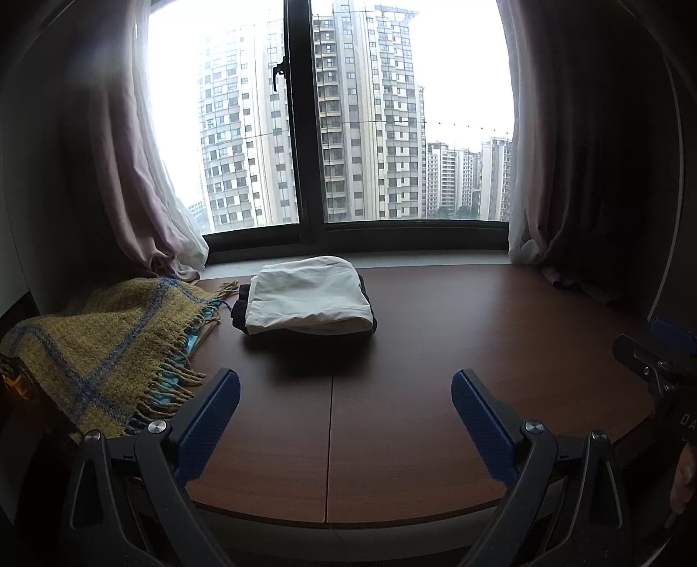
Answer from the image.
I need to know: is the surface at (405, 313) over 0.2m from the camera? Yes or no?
Yes
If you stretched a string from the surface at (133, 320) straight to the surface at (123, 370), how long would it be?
0.132m
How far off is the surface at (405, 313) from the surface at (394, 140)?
0.536m
